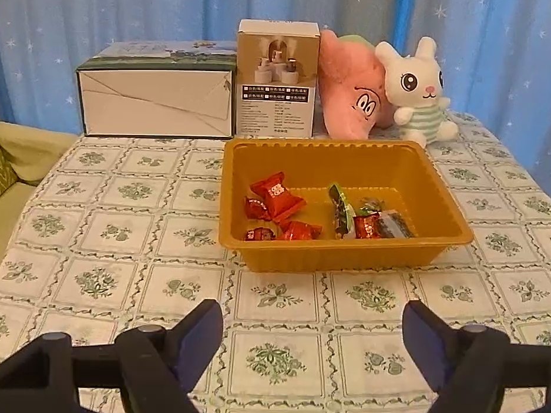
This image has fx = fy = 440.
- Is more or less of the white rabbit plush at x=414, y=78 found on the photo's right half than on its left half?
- more
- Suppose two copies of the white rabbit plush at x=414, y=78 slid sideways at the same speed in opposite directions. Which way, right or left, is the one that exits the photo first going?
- right
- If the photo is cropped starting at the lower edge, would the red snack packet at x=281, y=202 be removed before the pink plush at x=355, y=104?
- yes
